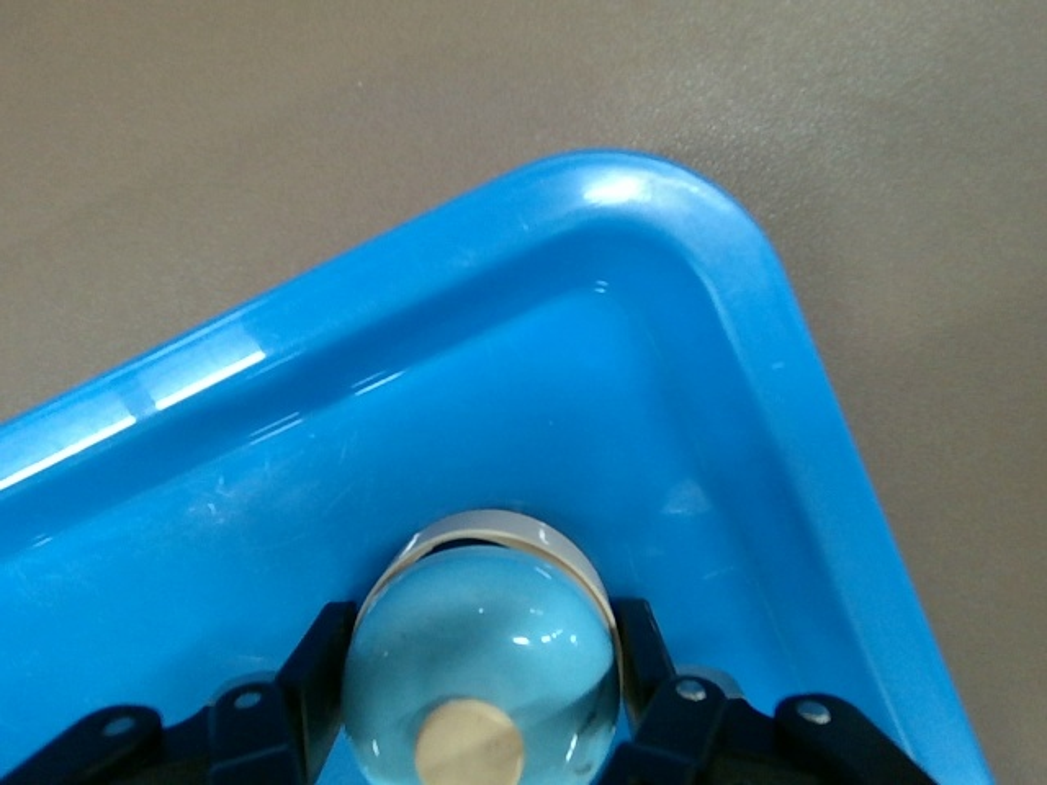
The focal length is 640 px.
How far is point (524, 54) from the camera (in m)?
0.14
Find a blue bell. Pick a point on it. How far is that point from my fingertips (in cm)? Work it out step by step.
Where the fingertips would meet: at (485, 625), depth ≈ 16.4 cm
Blue bell: at (485, 663), depth ≈ 11.4 cm
Ahead = object depth - fingertip depth = 11.4 - 16.4 = -5.0 cm
Right of the fingertips ≈ 0.3 cm
Down from the fingertips ≈ -1.1 cm
Distance = sqrt(ahead^2 + right^2 + down^2) = sqrt((-5.0)^2 + 0.3^2 + (-1.1)^2) = 5.1 cm
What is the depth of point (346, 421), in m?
0.15
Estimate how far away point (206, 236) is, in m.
0.15
